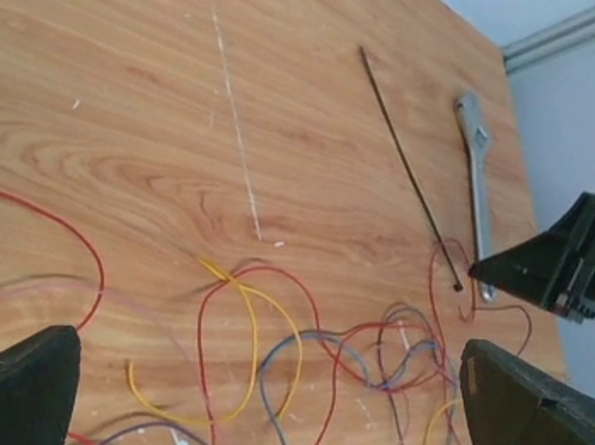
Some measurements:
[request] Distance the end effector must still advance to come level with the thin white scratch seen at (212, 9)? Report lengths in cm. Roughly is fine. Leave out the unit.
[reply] 35
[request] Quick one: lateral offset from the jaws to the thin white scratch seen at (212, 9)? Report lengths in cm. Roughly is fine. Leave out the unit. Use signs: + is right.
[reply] -5
